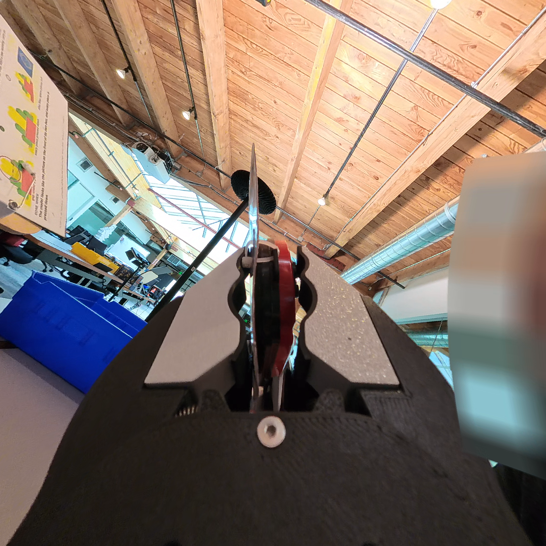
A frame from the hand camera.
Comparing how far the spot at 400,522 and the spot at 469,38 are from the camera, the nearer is the spot at 400,522.
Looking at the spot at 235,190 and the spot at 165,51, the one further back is the spot at 165,51.
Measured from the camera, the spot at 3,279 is 273 cm away.
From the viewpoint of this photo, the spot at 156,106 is 374 cm away.
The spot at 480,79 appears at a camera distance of 169 cm.
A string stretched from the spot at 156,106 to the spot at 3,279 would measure 325 cm.
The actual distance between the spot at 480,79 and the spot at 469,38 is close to 28 cm.
